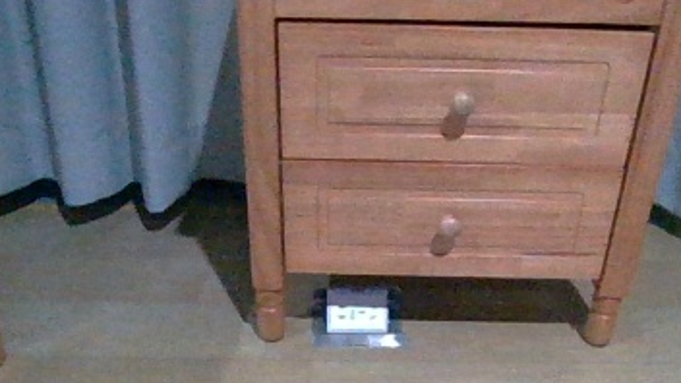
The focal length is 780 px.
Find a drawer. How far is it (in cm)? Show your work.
Pixel: (515, 95)
Edges: (281, 88), (639, 99)
Size in the image = √((639 - 281)² + (99 - 88)²) = 358 px
Actual size ≈ 36.6 cm
Depth = focal length · actual size / size in the image = 780 · 36.6 / 358 = 79.7 cm
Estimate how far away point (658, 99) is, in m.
0.78
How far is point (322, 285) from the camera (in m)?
1.07
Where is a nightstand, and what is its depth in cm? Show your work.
Pixel: (467, 53)
Edges: (245, 110), (672, 117)
Size in the image = √((672 - 245)² + (117 - 110)²) = 427 px
Actual size ≈ 43.8 cm
Depth = focal length · actual size / size in the image = 780 · 43.8 / 427 = 80.0 cm
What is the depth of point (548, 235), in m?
0.87
